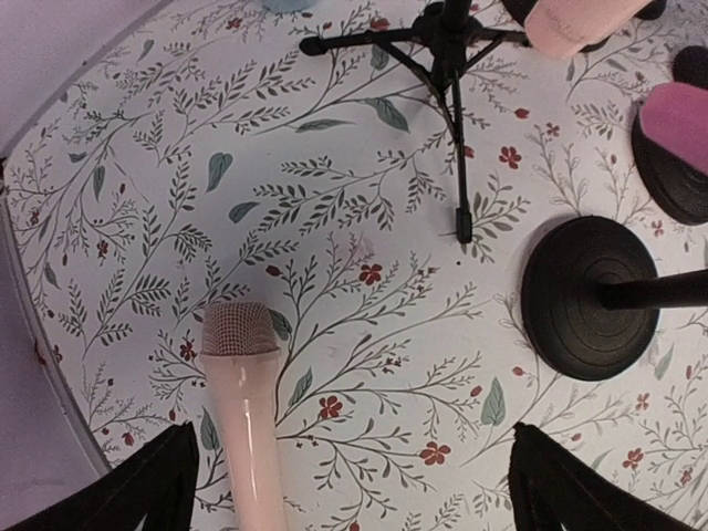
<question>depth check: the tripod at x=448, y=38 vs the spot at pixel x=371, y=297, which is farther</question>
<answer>The spot at pixel x=371, y=297, it's more distant.</answer>
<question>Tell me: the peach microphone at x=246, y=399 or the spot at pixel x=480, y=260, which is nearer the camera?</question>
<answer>The closer one is the peach microphone at x=246, y=399.</answer>
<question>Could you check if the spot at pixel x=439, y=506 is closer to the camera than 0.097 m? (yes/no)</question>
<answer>No</answer>
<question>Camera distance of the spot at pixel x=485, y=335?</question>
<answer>22.9 cm or so.</answer>
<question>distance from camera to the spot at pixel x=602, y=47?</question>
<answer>The camera is 24.9 cm from the spot at pixel x=602, y=47.</answer>
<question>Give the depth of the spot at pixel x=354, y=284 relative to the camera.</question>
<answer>Approximately 24.1 cm.</answer>
